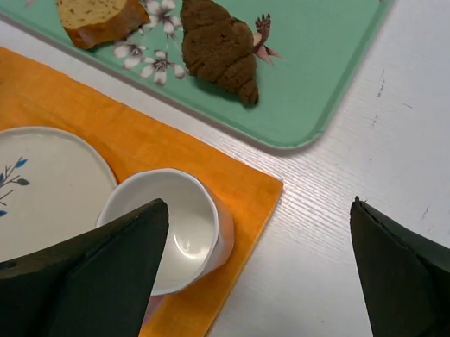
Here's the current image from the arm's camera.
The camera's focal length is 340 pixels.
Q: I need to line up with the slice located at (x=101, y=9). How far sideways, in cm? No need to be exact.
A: It comes to 18 centimeters left.
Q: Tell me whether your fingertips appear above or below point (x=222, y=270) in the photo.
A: In the photo, the fingertips are above point (x=222, y=270).
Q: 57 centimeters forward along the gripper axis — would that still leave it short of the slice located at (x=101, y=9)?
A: no
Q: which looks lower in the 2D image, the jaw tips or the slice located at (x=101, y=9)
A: The jaw tips are lower in the 2D image.
